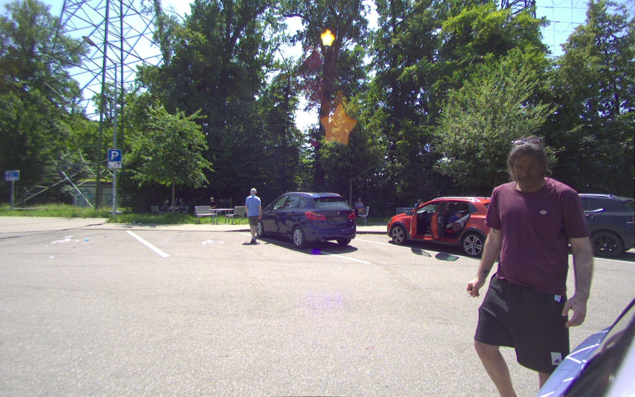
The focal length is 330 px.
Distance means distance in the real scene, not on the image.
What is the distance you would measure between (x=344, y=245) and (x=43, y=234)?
445 inches

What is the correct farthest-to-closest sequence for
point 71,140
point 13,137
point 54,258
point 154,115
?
point 71,140 → point 13,137 → point 154,115 → point 54,258

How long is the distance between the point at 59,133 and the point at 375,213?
46076 millimetres

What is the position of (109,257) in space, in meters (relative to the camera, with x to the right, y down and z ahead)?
(-4.74, 1.40, 7.63)

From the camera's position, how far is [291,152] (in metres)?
27.3

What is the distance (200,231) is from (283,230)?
15.7ft

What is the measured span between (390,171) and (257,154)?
10.8 meters

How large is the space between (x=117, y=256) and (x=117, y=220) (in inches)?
411

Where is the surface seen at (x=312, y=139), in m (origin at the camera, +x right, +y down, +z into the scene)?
(-0.10, -4.19, 26.05)

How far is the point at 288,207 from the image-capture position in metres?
10.4

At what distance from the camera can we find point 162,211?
22.7 metres

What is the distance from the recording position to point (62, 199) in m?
46.5

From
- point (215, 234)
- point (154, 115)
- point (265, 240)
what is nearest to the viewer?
point (265, 240)

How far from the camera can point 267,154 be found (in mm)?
28132

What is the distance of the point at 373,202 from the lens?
25481mm

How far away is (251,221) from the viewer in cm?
1051

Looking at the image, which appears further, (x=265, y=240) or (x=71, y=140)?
(x=71, y=140)

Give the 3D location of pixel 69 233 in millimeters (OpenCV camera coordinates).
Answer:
(-9211, 1408, 12419)

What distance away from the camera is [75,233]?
1254 cm

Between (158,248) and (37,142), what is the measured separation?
27694 millimetres

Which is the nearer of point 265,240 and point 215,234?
point 265,240

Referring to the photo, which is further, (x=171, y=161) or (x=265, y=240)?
(x=171, y=161)

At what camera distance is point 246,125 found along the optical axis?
27.8m
